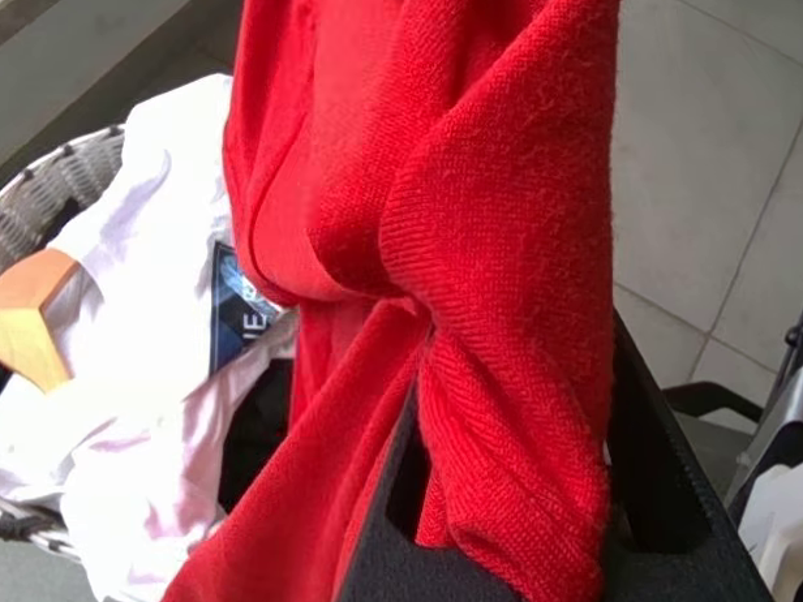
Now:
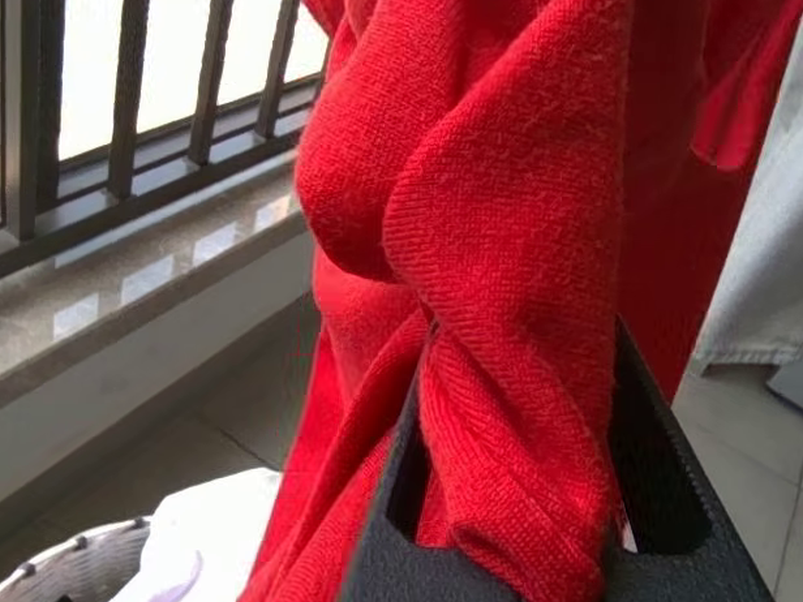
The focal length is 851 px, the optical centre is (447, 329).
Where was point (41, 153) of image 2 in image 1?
out of view
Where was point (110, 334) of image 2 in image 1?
out of view
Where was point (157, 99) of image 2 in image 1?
out of view
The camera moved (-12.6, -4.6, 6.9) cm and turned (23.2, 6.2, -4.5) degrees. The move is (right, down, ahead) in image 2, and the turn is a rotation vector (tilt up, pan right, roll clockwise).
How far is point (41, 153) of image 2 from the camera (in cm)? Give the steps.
Match in image 1: out of view, so can't triangulate
Estimated depth ≈ 81.9 cm
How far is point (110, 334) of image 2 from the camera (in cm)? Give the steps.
Match in image 1: out of view, so can't triangulate
Estimated depth ≈ 88.4 cm
